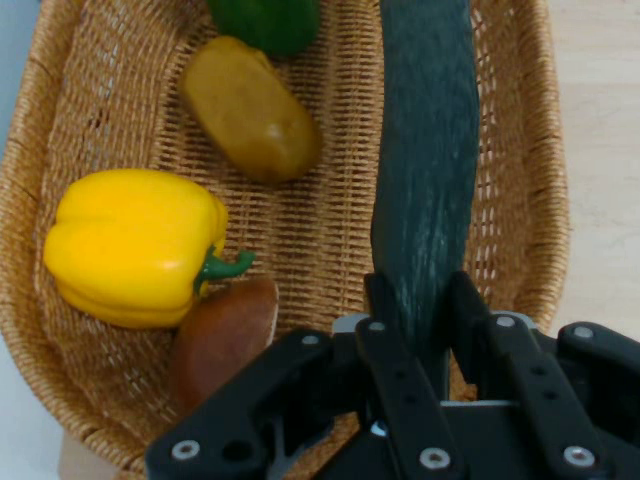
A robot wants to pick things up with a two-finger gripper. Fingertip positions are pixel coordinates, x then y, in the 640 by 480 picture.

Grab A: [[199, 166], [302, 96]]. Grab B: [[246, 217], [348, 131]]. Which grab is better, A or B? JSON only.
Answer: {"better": "A", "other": "slips"}

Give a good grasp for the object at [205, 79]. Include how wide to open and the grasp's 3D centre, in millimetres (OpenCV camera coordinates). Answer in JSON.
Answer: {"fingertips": [[194, 160], [298, 90]], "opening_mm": 74, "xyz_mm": [-42, -66, 346]}

